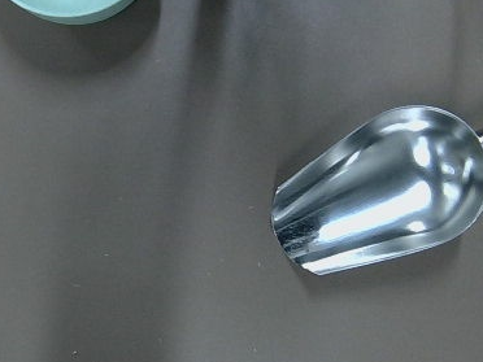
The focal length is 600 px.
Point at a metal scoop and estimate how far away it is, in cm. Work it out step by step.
Position in the image: (403, 186)
Edges: (416, 106), (455, 237)
Apparent size = √((455 - 416)² + (237 - 106)²) = 137 px
Real size ≈ 9.2 cm
Distance = focal length × real size / apparent size = 600 × 9.2 / 137 = 40.3 cm
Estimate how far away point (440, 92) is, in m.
0.45
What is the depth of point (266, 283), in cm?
44.3
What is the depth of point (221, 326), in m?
0.44
